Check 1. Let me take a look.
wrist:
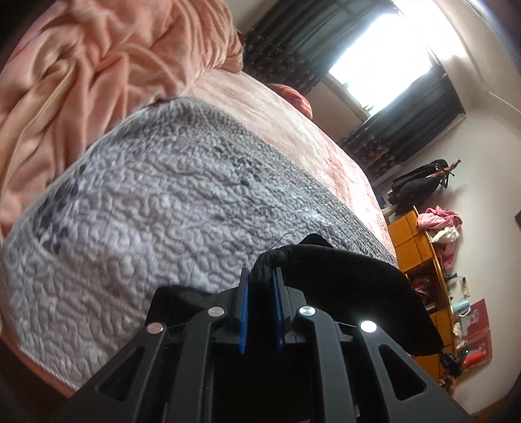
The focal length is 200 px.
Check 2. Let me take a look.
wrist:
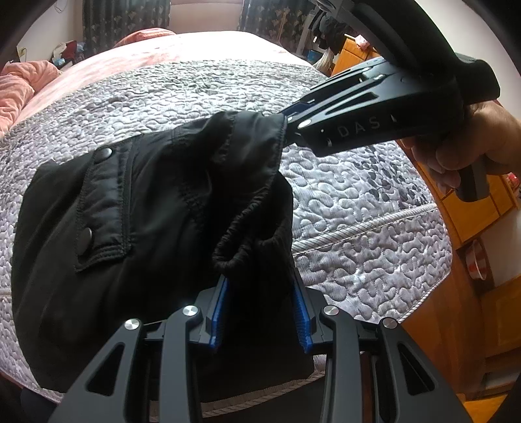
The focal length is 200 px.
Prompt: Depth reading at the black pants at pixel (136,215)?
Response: roughly 3.9 inches

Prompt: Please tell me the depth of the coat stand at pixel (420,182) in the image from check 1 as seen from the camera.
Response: roughly 81.5 inches

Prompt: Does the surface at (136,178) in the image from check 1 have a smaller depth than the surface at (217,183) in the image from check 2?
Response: nope

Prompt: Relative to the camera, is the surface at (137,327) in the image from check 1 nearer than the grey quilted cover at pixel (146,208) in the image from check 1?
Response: yep

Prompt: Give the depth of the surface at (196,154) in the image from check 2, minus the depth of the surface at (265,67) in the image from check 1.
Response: -85.8 inches

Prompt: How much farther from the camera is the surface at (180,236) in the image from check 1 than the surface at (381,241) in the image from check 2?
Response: 1.5 inches

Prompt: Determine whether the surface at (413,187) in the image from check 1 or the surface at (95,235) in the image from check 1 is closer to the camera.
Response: the surface at (95,235) in the image from check 1

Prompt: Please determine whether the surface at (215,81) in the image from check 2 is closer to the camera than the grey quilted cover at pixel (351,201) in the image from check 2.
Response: nope

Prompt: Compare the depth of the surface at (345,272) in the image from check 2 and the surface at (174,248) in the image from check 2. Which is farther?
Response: the surface at (345,272) in the image from check 2

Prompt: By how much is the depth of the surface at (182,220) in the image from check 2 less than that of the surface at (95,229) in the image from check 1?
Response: 4.2 inches

